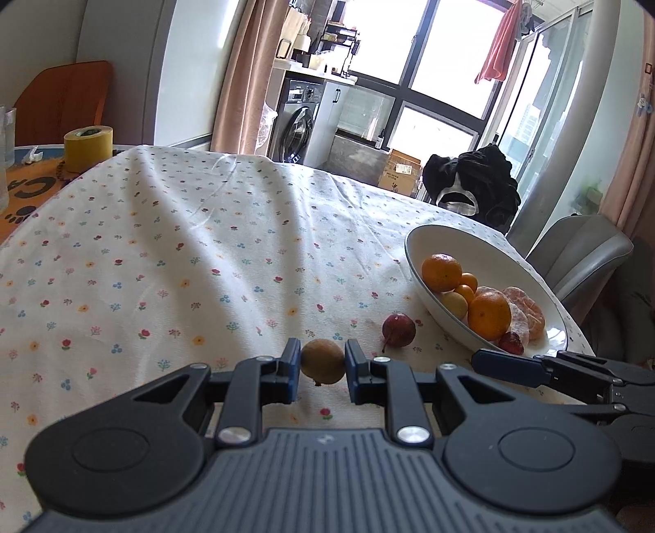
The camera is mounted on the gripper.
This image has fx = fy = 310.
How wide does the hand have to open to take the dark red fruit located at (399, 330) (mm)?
around 24 mm
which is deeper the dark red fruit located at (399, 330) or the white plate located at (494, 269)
the white plate
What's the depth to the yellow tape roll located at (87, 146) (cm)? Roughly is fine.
around 29 cm
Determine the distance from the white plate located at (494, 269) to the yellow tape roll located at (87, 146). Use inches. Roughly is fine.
around 22 in
